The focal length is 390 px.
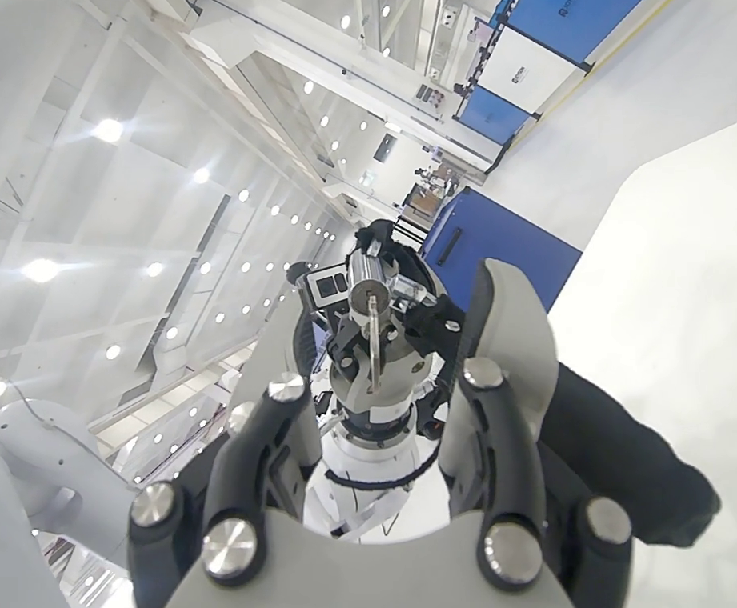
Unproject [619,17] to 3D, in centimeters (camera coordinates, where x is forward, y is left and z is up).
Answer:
(329.8, -231.6, 262.0)

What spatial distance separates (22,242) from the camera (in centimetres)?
290.9

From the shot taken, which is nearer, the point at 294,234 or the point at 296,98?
the point at 296,98

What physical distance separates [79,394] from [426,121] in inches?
206.16

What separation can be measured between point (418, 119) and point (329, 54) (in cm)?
128.3

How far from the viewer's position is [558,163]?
3424 millimetres

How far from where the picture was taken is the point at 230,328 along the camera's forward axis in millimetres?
6378

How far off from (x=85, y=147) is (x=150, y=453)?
4.18 m

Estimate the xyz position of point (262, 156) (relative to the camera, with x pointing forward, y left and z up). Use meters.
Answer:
(5.295, 1.435, 2.074)

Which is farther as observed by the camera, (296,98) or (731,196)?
(296,98)

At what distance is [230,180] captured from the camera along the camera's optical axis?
16.261 feet

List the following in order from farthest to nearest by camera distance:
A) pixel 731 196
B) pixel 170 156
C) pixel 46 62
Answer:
1. pixel 170 156
2. pixel 46 62
3. pixel 731 196

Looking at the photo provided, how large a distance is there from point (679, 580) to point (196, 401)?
20.436 ft

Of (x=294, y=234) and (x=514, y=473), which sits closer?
(x=514, y=473)

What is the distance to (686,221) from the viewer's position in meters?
0.48

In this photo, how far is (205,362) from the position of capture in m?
6.08

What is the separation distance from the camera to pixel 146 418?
5151 mm

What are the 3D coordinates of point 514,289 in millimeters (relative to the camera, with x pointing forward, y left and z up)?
(109, -42, 4)

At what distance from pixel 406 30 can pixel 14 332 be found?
6450mm

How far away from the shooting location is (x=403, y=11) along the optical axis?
5488 millimetres

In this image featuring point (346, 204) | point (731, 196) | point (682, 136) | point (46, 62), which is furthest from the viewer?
point (346, 204)

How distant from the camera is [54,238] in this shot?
3.17 m

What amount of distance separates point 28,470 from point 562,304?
797 mm
